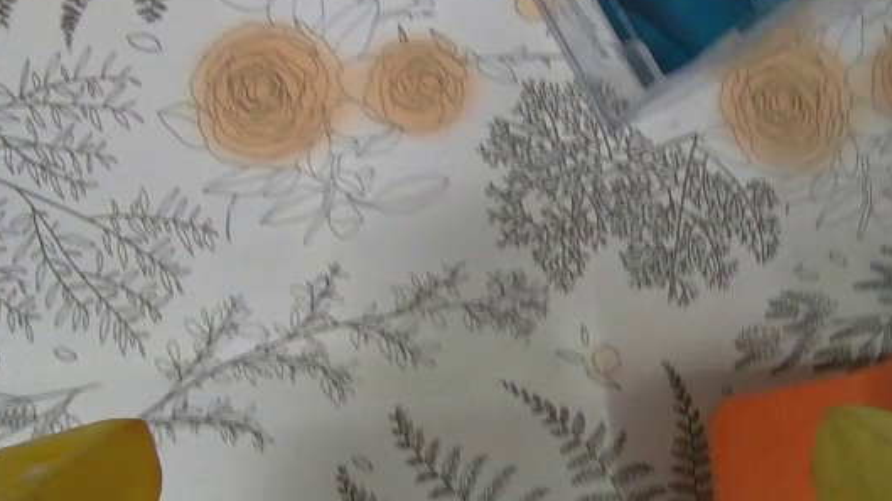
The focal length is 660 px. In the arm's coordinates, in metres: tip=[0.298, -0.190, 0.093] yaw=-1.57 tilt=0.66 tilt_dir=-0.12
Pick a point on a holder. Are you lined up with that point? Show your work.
Holder: at (778, 491)
Where the gripper would land if lowered vertically: (453, 399)
Gap right in the image ≈ 0.073 m
Gap up in the image ≈ -0.020 m
Image right, in the arm's axes = (cos(yaw), sin(yaw)) = (cos(-1.57), sin(-1.57)) = (0.001, -1.000)
Image up, in the arm's axes = (-sin(yaw), cos(yaw)) = (1.000, 0.001)
Move = gap right × image right + gap up × image up = 0.073 × (0.001, -1.000) + (-0.020) × (1.000, 0.001) = (-0.020, -0.073) m
New position = tip + move = (0.298, -0.190) + (-0.020, -0.073) = (0.278, -0.263) m
Distance to move = √((-0.020)² + (-0.073)²) = 0.076 m
Lined up (within 0.02 m)? 0.076 ≥ 0.02, so no
